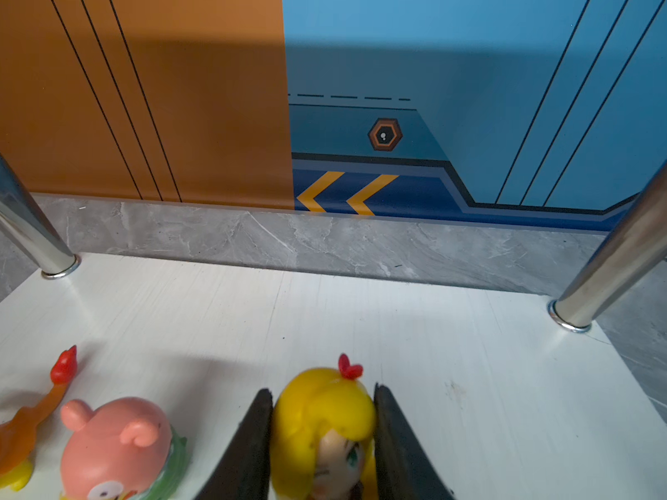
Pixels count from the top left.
**0.11 meters: is the yellow-haired figurine at [324, 416] farther than that from the camera?**
No.

**How far is the spot at pixel [644, 156] beyond the spot at pixel [555, 421] as seen from the camera? (in m) Number only.**
0.207

**What's the z-distance of the spot at pixel [405, 409] from the camera? (in m) Number only.**
0.189

